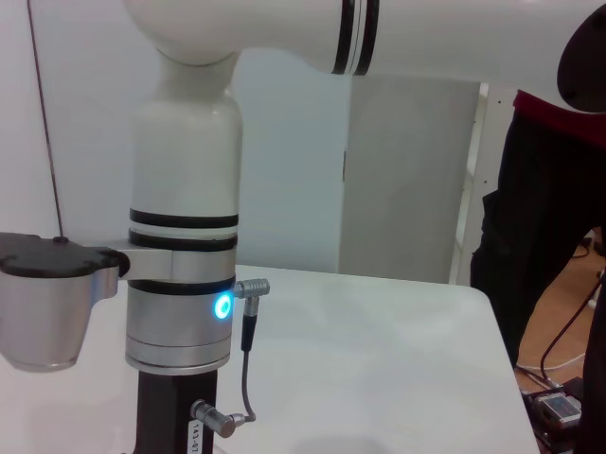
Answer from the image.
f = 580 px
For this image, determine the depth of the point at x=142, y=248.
approximately 12.2 inches
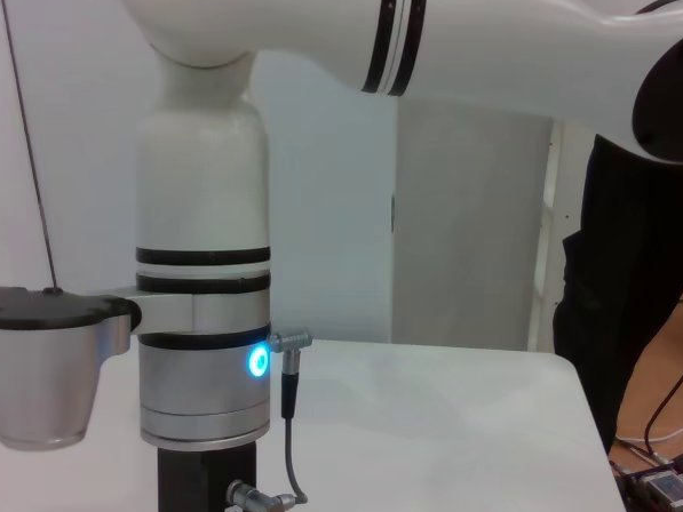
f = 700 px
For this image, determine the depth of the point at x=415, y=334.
approximately 75.2 inches
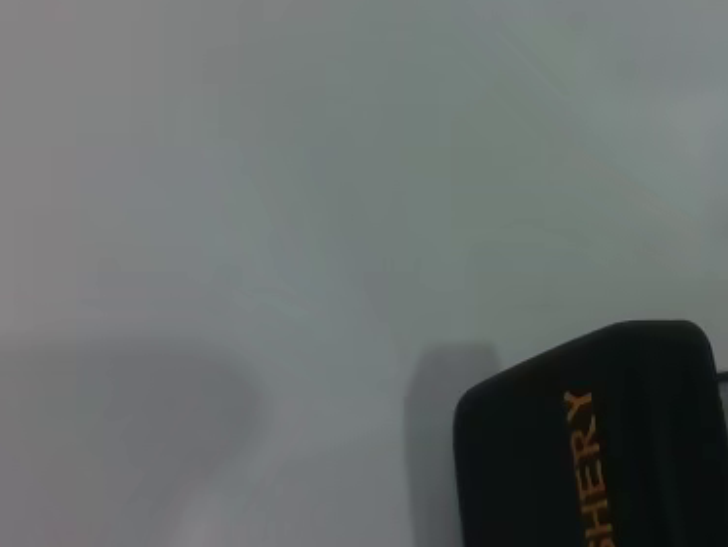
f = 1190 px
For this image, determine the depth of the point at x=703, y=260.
approximately 10.9 inches
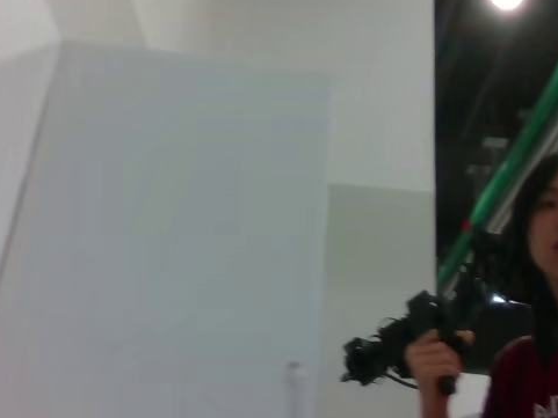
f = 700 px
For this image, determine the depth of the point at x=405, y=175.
approximately 85.0 inches
